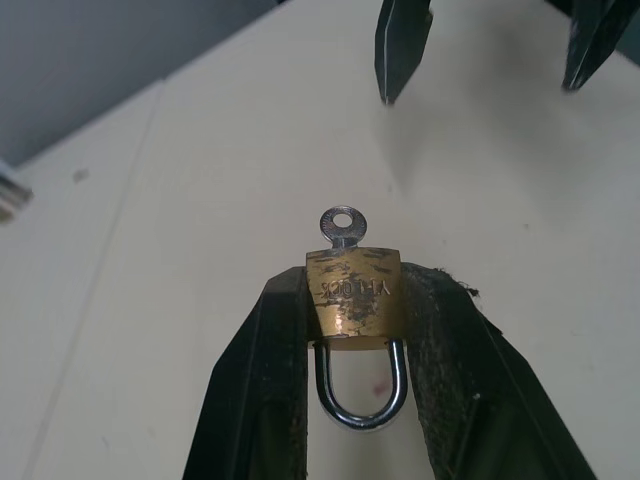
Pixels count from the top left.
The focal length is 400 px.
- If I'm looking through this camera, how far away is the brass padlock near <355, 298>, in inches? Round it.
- 3 inches.
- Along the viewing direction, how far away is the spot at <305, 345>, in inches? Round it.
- 3 inches.
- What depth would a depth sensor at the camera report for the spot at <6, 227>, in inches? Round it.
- 21 inches.
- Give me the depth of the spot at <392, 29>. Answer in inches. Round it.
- 6 inches.
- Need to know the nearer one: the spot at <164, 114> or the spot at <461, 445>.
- The spot at <461, 445>.
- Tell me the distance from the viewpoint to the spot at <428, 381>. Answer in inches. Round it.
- 3 inches.
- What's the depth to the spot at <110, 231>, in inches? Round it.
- 15 inches.
